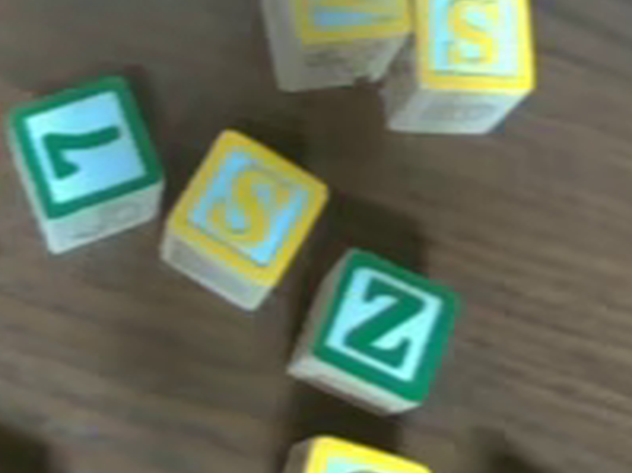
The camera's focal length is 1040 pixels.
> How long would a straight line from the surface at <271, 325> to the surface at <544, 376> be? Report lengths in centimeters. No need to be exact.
Straight line: 8 cm.
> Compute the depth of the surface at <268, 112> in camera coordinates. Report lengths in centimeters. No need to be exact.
29 cm or so.
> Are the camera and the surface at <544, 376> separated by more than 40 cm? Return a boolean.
False
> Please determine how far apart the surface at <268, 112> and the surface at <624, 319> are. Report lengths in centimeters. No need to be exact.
Approximately 11 cm.
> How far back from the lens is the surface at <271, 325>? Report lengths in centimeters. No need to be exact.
28 cm from the camera.
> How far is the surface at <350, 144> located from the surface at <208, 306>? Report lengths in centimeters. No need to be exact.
Best guess: 6 cm.
